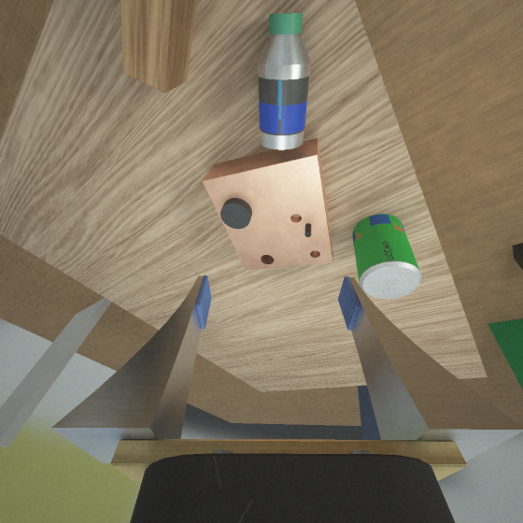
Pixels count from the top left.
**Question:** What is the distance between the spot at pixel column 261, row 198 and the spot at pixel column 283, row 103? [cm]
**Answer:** 11

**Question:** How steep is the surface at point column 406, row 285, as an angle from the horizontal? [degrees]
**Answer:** 0

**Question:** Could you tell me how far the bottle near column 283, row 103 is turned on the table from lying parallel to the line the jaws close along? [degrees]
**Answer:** 88

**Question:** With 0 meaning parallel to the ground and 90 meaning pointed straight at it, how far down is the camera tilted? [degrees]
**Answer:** 44

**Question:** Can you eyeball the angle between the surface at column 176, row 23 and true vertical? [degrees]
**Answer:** 0

